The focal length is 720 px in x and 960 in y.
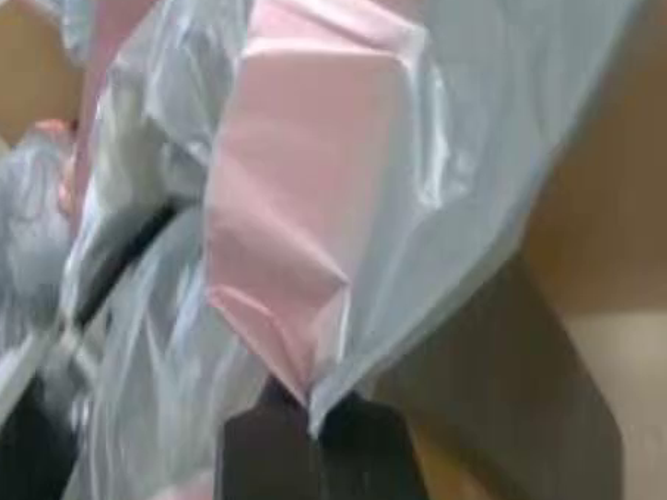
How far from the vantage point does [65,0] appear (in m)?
0.957

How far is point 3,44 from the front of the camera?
3.643 ft

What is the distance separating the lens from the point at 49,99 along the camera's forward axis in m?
1.162

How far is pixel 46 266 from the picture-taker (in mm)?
871
